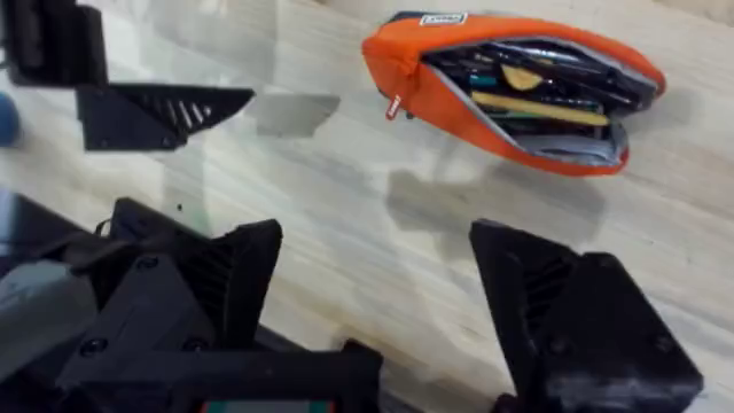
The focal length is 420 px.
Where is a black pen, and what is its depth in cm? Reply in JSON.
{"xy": [522, 60], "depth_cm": 33.1}
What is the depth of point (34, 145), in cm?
54.8
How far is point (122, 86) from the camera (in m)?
0.254
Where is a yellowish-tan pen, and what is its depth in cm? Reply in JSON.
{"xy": [539, 109], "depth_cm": 33.9}
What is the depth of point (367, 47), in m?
0.337
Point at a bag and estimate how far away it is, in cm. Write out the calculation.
Location: (459, 104)
Endpoints: (364, 39), (621, 118)
Span in pixels = √((621 − 364)² + (118 − 39)²) = 269 px
True span ≈ 21.1 cm
Depth = focal length × true span / span in pixels = 420 × 21.1 / 269 = 32.9 cm
